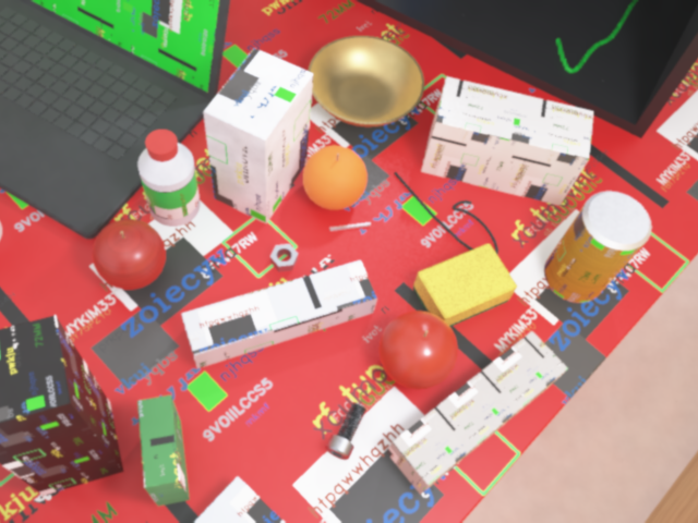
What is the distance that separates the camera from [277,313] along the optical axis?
71.1 centimetres

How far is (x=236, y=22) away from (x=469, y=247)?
43.1cm

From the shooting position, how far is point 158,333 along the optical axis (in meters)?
0.73

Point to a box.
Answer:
(507, 141)

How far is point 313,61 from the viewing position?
2.877 ft

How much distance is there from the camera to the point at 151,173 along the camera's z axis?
0.72m

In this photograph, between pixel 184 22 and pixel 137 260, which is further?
pixel 184 22

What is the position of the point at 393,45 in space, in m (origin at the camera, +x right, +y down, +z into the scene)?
(0.054, -0.267, 0.902)

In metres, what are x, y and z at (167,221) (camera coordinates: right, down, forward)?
(-0.196, -0.043, 0.781)

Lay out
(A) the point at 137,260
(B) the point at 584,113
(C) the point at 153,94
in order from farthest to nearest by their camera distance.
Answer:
(C) the point at 153,94 > (B) the point at 584,113 > (A) the point at 137,260

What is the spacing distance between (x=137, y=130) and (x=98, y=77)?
0.10 metres

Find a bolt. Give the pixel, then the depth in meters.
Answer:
(346, 433), 0.678 meters

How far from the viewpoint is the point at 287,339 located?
73.5cm

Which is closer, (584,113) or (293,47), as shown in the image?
(584,113)

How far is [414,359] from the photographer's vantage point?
2.206 feet

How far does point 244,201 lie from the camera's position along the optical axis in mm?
782

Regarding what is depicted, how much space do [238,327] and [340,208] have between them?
183 mm

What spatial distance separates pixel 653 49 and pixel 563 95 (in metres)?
0.15

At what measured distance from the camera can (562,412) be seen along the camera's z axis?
1.40 m
